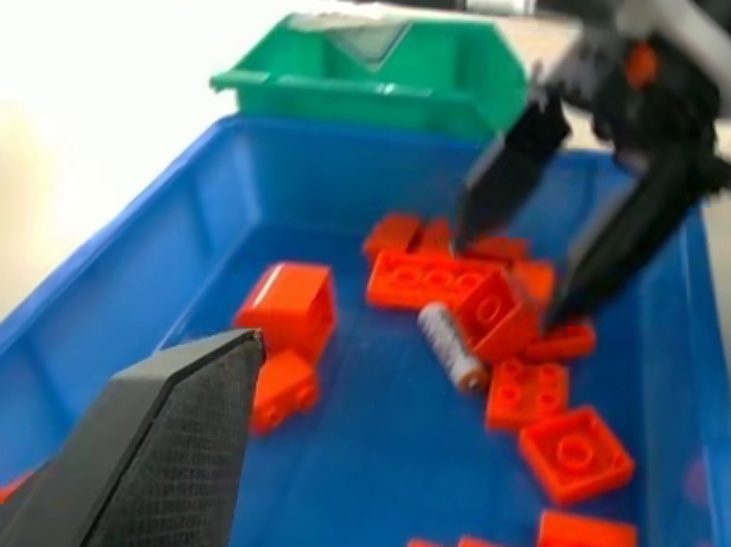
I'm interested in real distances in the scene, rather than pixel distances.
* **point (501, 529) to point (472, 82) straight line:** 0.327 m
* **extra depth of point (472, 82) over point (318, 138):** 0.117 m
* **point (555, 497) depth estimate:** 0.235 m
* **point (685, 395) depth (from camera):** 0.225 m
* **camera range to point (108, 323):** 0.285 m
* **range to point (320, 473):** 0.260 m
